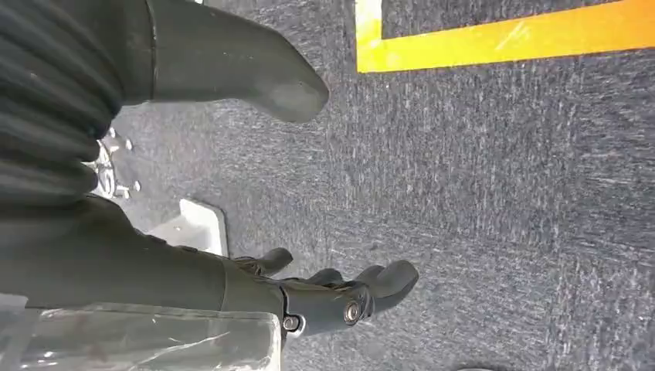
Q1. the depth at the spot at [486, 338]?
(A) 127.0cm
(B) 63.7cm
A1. B

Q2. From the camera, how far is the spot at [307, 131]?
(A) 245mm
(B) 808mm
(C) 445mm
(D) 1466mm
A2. B

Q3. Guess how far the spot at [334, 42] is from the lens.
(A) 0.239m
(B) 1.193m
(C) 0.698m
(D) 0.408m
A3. C

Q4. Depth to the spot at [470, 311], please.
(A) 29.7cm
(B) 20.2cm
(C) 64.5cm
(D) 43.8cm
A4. C

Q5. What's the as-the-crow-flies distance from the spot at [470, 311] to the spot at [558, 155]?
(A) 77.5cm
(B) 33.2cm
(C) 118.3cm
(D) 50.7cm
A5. B

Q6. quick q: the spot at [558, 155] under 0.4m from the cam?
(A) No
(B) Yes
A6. A

